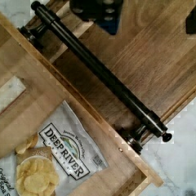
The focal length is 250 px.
what depth is the long black bar handle located at 101,73 at
(1) 2494 millimetres (2) 717 millimetres (3) 385 millimetres (4) 1338 millimetres
(3) 385 millimetres

From the camera, how far is pixel 28,83?
(1) 453 millimetres (2) 753 millimetres (3) 164 millimetres (4) 273 millimetres
(1) 453 millimetres

How far off is pixel 63,186 from whoever took this picture?
(1) 201 millimetres (2) 398 millimetres
(2) 398 millimetres

